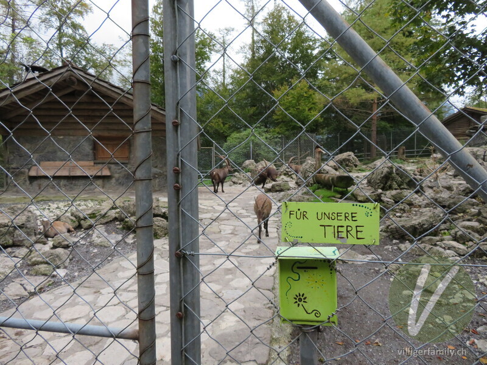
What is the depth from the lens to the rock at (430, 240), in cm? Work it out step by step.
Opposite edges: (421, 239), (439, 241)
Physical size across the line of sight ≈ 24.8 cm
Size in pixels = √((439 - 421)² + (241 - 239)²) = 18 px
Focal length ≈ 290 px
Distance = focal length × physical size / size in pixels = 290 × 24.8 / 18 = 399.6 cm
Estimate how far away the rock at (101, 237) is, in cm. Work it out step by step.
Opposite edges: (91, 243), (110, 243)
Physical size across the line of sight ≈ 30.9 cm
Size in pixels = 110 - 91 = 19 px
Distance = focal length × physical size / size in pixels = 290 × 30.9 / 19 = 471.6 cm
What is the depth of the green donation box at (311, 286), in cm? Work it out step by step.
Opposite edges: (307, 246), (307, 325)
Physical size across the line of sight ≈ 27.1 cm
Size in pixels = 325 - 246 = 79 px
Distance = focal length × physical size / size in pixels = 290 × 27.1 / 79 = 99.5 cm
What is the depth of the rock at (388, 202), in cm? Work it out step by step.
Opposite edges: (380, 197), (394, 205)
Physical size across the line of sight ≈ 30.6 cm
Size in pixels = √((394 - 380)² + (205 - 197)²) = 16 px
Distance = focal length × physical size / size in pixels = 290 × 30.6 / 16 = 554.6 cm
